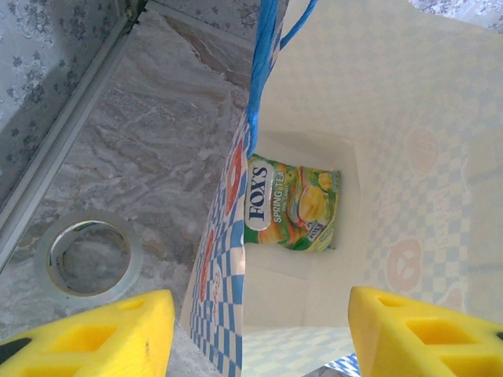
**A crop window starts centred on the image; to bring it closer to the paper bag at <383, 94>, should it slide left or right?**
Right.

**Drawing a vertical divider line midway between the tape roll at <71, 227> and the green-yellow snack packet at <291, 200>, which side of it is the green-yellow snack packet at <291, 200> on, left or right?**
Right.

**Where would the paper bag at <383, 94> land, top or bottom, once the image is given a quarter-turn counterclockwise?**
Top.

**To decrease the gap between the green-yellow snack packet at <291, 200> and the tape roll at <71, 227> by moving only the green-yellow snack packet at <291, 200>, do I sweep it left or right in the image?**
Left.

